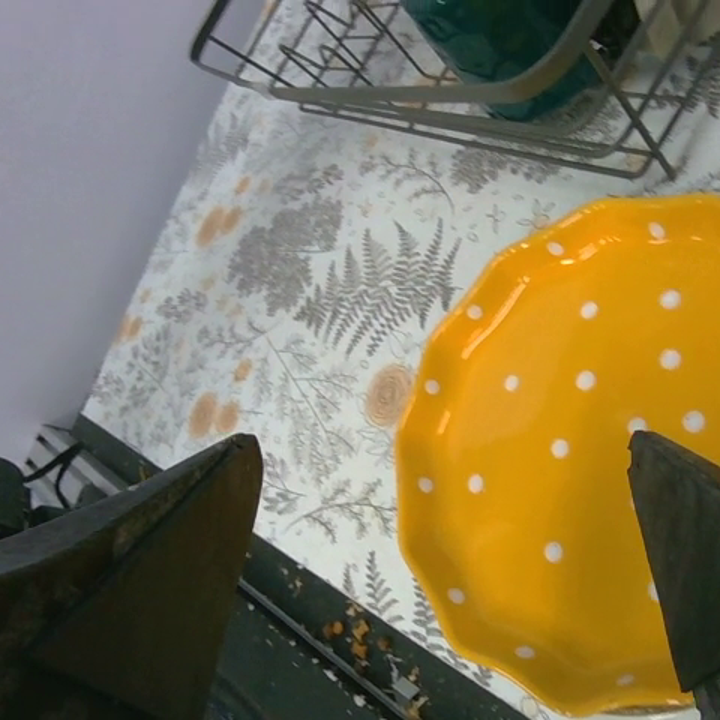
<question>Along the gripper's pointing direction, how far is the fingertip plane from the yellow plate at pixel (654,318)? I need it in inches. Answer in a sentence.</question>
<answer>Along the gripper's pointing direction, the yellow plate at pixel (654,318) lies ahead of the fingertips by 3.8 in.</answer>
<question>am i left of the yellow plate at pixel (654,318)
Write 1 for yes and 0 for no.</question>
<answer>1</answer>
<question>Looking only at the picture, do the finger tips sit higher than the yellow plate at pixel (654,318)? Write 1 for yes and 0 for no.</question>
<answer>0.</answer>
